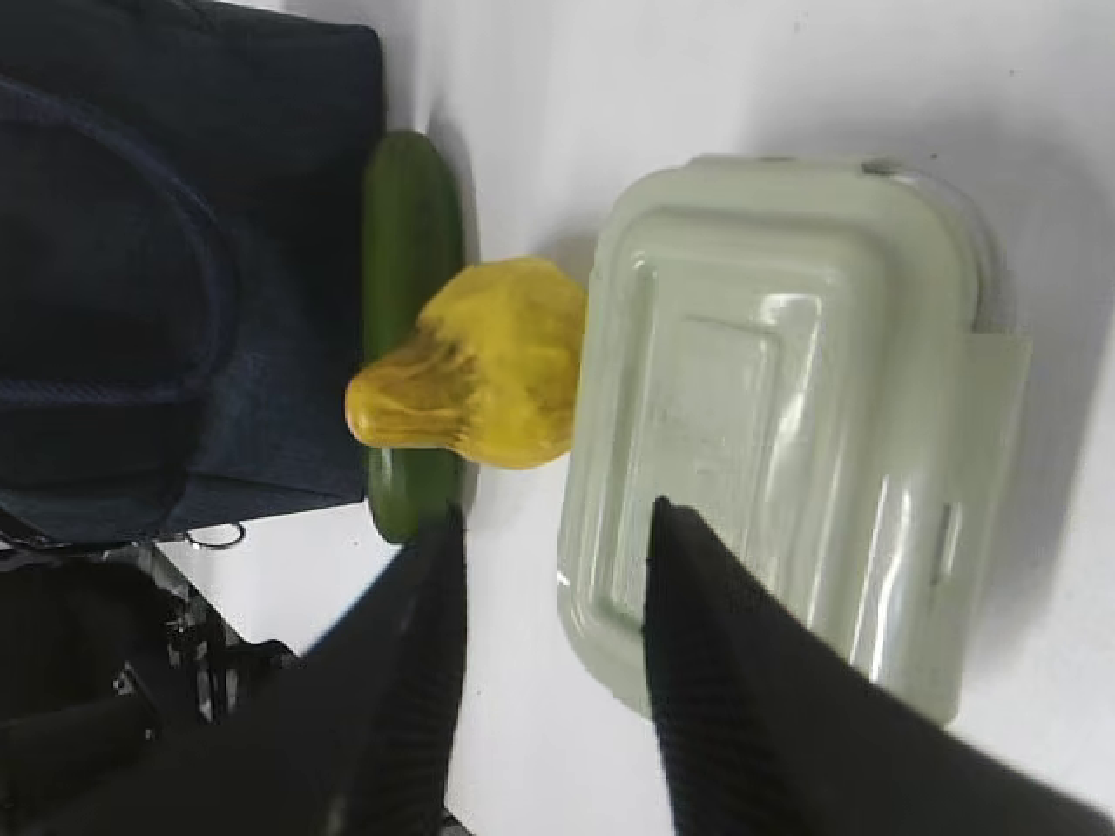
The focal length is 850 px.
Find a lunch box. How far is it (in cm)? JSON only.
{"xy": [784, 403], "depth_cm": 18.5}
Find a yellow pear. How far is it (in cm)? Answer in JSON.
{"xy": [476, 366], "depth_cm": 27.0}
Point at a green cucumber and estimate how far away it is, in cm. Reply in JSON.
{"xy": [410, 227], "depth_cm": 34.4}
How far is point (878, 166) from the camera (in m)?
0.18
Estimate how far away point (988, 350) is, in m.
0.17
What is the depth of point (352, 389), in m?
0.27
